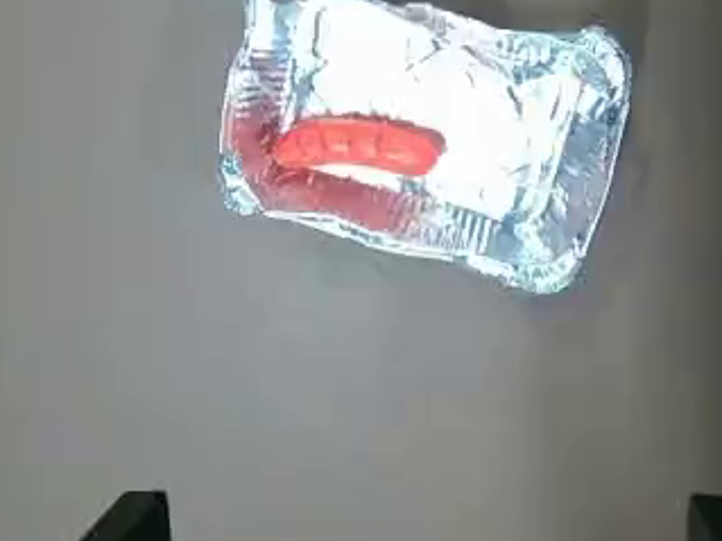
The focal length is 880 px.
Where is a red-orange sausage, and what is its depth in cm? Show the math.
Position in the image: (399, 148)
Opposite edges: (277, 139), (442, 149)
Size in pixels = √((442 − 277)² + (149 − 139)²) = 165 px
Actual size ≈ 10.1 cm
Depth = focal length × actual size / size in pixels = 880 × 10.1 / 165 = 53.9 cm
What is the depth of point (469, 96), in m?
0.526
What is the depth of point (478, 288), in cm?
57.1
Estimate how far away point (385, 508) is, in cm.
61.4
